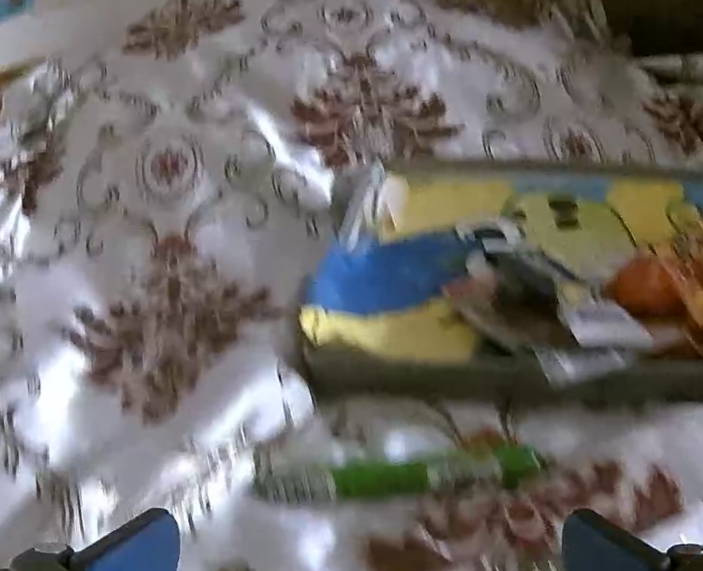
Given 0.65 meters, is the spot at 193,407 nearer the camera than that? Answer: Yep.
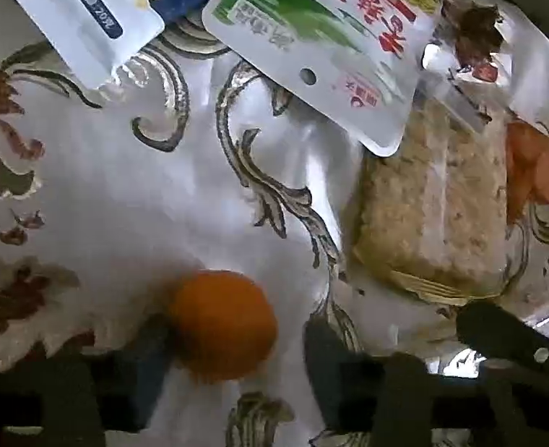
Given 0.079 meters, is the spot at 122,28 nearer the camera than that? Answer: Nope.
